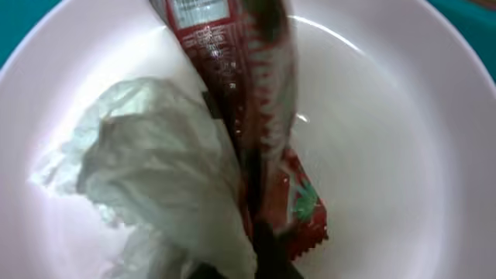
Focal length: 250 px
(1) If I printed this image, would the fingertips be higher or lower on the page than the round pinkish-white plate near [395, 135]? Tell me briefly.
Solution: In the image, the fingertips appear lower than the round pinkish-white plate near [395, 135].
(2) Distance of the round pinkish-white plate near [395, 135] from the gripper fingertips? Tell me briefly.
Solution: Around 2.7 in, I'd say.
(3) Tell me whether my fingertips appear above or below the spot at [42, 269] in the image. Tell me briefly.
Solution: In the image, the fingertips are above the spot at [42, 269].
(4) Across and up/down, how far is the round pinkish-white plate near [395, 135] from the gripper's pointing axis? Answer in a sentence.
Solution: It's 2.3 in to the right and 1.3 in up in the gripper's frame.
